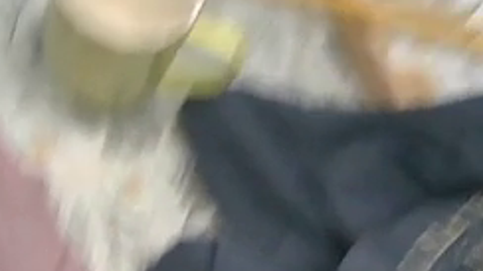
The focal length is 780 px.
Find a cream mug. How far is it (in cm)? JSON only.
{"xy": [129, 34], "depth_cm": 41.8}
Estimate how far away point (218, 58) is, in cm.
46.7
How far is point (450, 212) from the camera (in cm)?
50.3
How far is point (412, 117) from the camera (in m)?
0.54
